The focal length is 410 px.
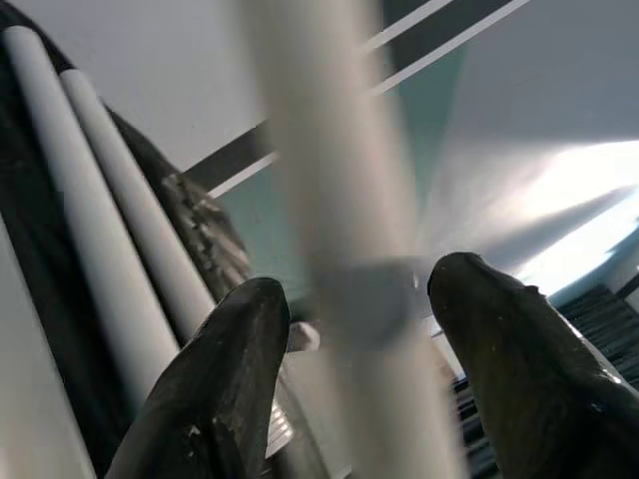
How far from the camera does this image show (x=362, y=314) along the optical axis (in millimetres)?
96

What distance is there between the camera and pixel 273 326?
8.4cm

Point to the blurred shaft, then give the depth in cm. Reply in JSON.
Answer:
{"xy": [340, 180], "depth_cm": 9.1}

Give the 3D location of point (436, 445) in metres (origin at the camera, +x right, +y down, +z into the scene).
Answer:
(0.027, 0.050, 0.097)

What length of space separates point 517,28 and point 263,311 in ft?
3.122

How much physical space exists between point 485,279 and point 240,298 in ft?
0.164

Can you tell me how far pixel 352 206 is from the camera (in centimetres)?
9.2

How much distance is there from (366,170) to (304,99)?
0.070 ft

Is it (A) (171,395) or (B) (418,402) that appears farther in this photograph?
(B) (418,402)

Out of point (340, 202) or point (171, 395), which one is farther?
point (340, 202)

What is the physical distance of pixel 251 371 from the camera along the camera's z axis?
0.224 feet

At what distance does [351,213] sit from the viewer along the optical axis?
9.2 centimetres

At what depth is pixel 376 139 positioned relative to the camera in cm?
9.4

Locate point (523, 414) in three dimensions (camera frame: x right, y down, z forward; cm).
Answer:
(3.2, 2.8, 6.5)

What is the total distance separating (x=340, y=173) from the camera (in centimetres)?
9.1

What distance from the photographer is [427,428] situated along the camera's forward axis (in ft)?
0.321

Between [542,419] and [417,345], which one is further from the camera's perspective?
[417,345]
